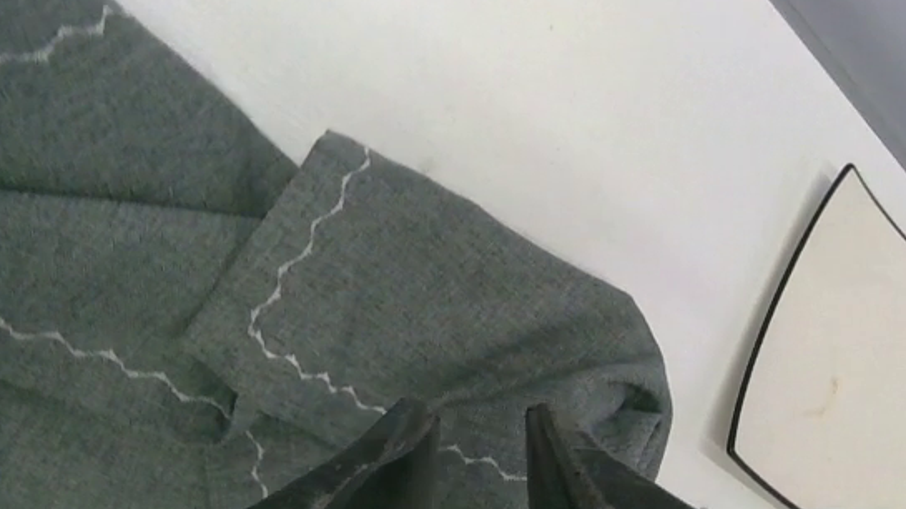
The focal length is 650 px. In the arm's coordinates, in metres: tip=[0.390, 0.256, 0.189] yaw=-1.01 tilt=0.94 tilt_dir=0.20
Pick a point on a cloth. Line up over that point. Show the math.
Cloth: pixel (196, 310)
Spot straight below the gripper: (342, 377)
Offset right in the image ~ -0.058 m
Offset up in the image ~ 0.028 m
Image right, in the arm's axes = (cos(yaw), sin(yaw)) = (cos(-1.01), sin(-1.01)) = (0.532, -0.847)
Image up, in the arm's axes = (-sin(yaw), cos(yaw)) = (0.847, 0.532)
Move = offset right * image right + offset up * image up = -0.058 * (0.532, -0.847) + 0.028 * (0.847, 0.532) = (-0.007, 0.064) m
New position = tip + move = (0.390, 0.256) + (-0.007, 0.064) = (0.383, 0.320) m
Length of the move = sqrt((-0.007)**2 + 0.064**2) = 0.064 m
Lined up already (within 0.02 m)? 0.064 >= 0.02, so no
